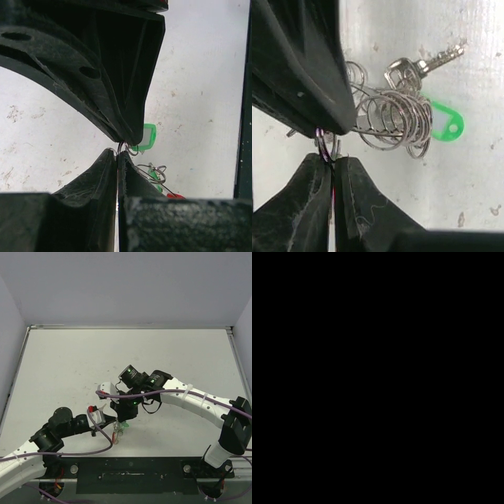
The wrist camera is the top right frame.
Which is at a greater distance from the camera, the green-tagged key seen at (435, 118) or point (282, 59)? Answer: The green-tagged key seen at (435, 118).
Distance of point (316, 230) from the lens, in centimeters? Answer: 8.1 cm.
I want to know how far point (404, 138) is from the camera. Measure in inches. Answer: 11.1 in.
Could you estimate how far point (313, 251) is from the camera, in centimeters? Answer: 6.5 cm.
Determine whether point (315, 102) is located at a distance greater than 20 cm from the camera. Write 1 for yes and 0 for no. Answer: 0
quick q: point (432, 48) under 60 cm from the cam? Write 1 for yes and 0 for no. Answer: 1
